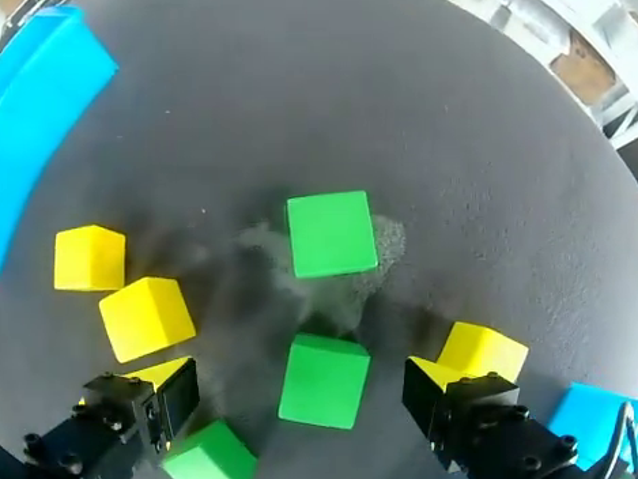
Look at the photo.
- camera depth of pixel (369, 349) (inches): 4.6
- camera depth of pixel (101, 127) (inches): 5.7
- camera depth of pixel (234, 142) (inches): 5.3
- camera depth of pixel (297, 399) (inches): 3.4
- camera depth of pixel (442, 219) (inches): 5.0
- camera depth of pixel (304, 395) (inches): 3.4
- depth of pixel (440, 196) (inches): 5.0
- pixel (297, 399) to pixel (369, 349) straight line (inches): 1.7
